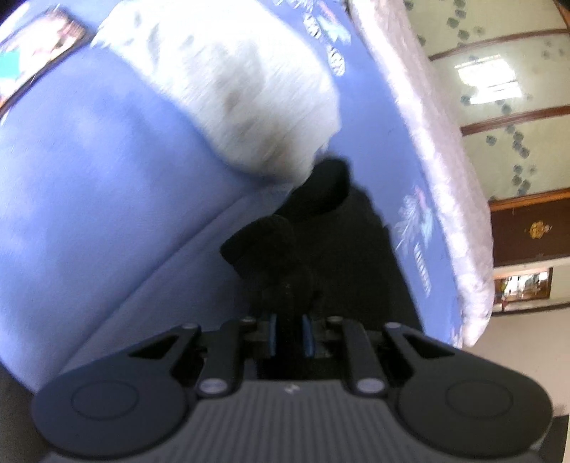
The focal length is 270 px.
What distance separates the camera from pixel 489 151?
5.010ft

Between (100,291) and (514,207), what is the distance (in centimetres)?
262.1

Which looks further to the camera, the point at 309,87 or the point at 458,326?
the point at 458,326

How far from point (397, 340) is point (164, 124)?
234 millimetres

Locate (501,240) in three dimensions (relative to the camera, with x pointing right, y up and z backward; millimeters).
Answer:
(1965, 59, -1935)

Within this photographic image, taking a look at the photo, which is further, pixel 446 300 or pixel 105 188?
pixel 446 300

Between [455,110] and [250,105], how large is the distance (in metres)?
2.023

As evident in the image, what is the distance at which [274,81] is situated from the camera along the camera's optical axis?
0.757 feet

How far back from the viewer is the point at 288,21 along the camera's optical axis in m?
0.344

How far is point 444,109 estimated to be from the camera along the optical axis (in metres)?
0.983

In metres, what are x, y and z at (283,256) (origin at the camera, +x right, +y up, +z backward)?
(-0.006, -0.006, -0.162)

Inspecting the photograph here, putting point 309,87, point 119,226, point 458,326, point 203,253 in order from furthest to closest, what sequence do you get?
point 458,326
point 309,87
point 203,253
point 119,226

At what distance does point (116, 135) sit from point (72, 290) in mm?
123

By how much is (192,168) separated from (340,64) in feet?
1.430

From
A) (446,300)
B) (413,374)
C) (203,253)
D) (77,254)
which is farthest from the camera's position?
(446,300)

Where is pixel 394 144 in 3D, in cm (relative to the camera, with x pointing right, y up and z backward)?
(25.4, 25.7, -59.4)

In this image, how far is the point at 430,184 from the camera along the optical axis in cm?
74.6

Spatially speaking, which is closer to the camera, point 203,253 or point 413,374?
point 413,374

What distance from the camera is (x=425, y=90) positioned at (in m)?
0.794

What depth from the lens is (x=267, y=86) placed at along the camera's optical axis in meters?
0.227

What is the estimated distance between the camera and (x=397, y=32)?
72.4cm

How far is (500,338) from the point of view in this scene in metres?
1.502

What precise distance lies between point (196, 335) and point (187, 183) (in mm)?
162
